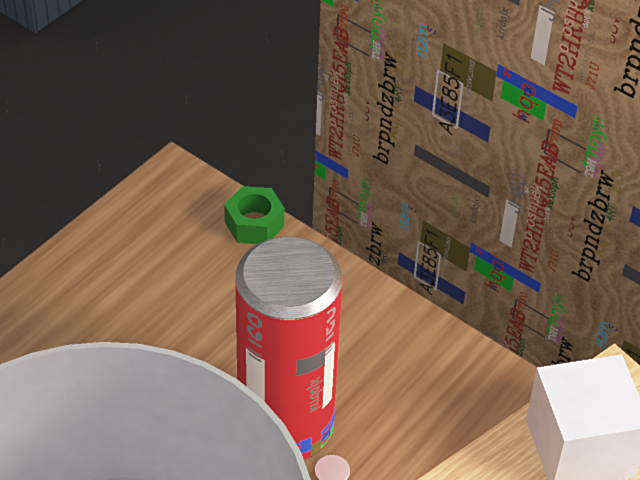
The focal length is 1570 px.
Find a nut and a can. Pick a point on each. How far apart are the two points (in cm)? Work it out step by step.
Nut: at (252, 204), depth ≈ 97.6 cm
Can: at (291, 334), depth ≈ 77.0 cm
Offset across the image ≈ 7.4 cm
Depth offset = 97.6 - 77.0 = 20.6 cm
Distance = √(offset across the image² + depth offset²) = √(7.4² + 20.6²) = 21.9 cm
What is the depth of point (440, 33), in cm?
105.2
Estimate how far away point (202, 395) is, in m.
0.775
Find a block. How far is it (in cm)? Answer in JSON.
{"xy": [586, 420], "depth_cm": 82.4}
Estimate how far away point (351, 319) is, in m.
0.927
